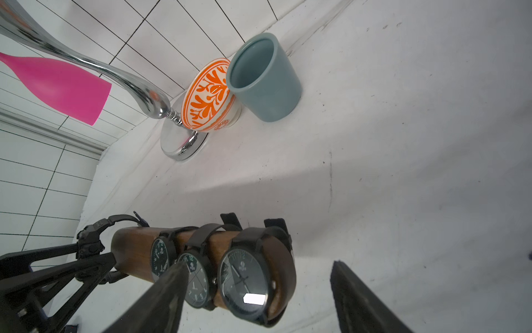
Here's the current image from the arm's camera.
left or right from the jaws to the chunky black watch at pixel (163, 254) = left
in-hand camera vertical offset from the gripper axis to the blue-grey cup at pixel (261, 78) = up: 0.078 m
